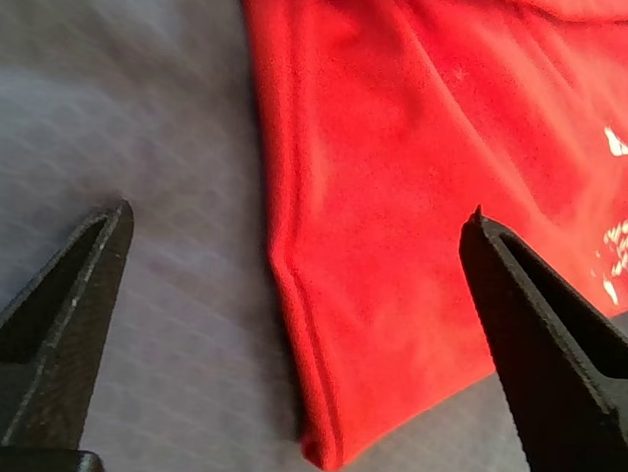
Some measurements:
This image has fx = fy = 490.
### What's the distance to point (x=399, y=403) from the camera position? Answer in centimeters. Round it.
around 15 centimeters

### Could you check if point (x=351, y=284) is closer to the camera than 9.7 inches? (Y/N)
Y

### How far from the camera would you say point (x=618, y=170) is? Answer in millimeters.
around 236 millimeters

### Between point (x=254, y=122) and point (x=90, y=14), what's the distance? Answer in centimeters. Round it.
around 5 centimeters

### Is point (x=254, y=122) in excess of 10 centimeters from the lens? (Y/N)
Y

